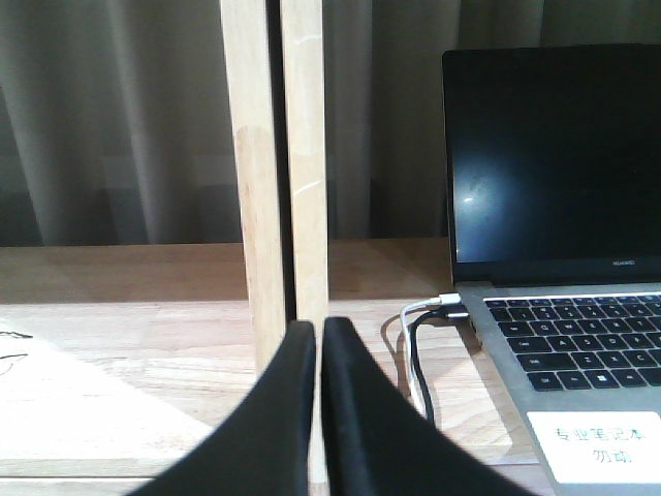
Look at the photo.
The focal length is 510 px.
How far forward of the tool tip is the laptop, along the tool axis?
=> Projected onto the approach axis, the distance from the fingertips to the laptop comes to 36.6cm.
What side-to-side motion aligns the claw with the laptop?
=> I need to move sideways to line up with the laptop, and the move is 22.2cm right.
